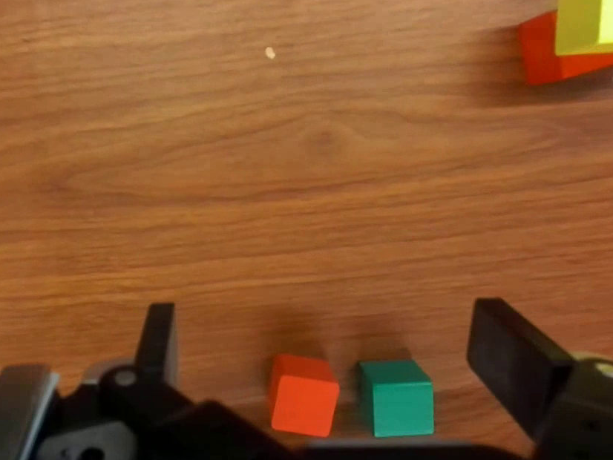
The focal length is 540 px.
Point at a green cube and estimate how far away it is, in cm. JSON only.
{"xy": [403, 409], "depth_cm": 26.8}
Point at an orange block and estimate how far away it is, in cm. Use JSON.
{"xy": [305, 405], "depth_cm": 26.5}
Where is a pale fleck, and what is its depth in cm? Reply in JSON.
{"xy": [269, 53], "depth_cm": 26.7}
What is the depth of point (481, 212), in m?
0.280
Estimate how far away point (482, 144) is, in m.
0.274
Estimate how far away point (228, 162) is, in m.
0.276
